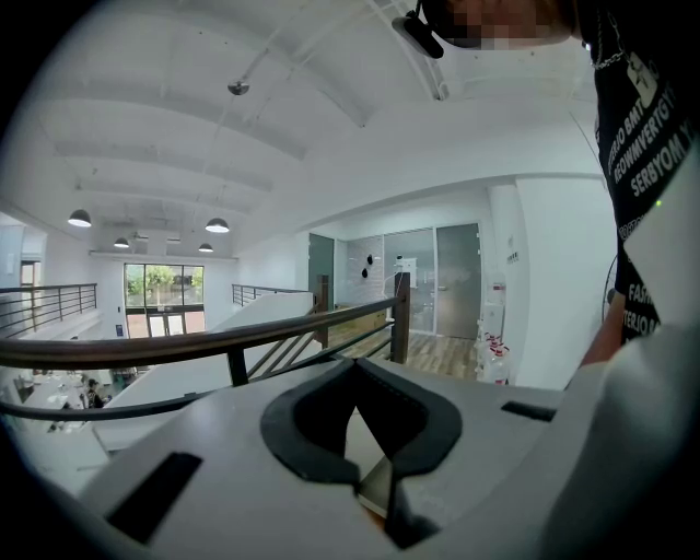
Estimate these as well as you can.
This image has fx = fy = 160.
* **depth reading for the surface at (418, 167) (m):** 1.66
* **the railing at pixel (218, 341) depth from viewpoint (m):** 0.45
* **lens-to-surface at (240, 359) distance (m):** 0.51
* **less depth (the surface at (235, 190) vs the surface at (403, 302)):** surface at (403, 302)
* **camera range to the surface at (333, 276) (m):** 4.66
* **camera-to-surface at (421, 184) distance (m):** 1.66
